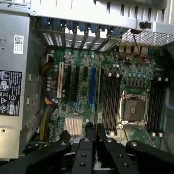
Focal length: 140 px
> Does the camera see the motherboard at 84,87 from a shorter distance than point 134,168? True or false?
false
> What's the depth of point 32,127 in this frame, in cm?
approx. 28.3 cm
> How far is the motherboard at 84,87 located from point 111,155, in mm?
approx. 281 mm
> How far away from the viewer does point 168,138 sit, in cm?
approx. 37.3 cm
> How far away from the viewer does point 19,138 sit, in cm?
approx. 20.4 cm
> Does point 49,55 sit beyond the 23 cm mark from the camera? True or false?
true
